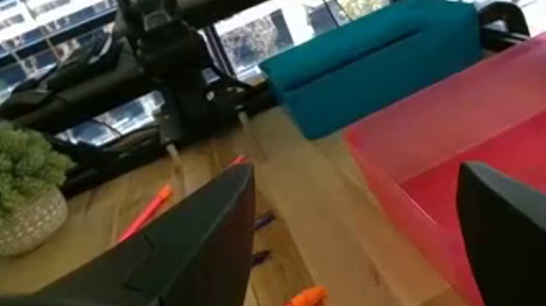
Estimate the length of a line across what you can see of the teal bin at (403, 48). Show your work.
True size ≈ 25.6 cm
Opposite edges: (281, 104), (476, 15)
Size in pixels = √((476 − 281)² + (104 − 15)²) = 214 px
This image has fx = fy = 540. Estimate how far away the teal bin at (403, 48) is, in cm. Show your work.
Depth = focal length × true size / size in pixels = 540 × 25.6 / 214 = 64.6 cm
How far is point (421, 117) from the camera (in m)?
0.466
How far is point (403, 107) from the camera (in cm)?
46.0
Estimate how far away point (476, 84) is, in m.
0.474
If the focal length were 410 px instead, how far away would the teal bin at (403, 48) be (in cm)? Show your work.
Depth = focal length × true size / size in pixels = 410 × 25.6 / 214 = 49.0 cm
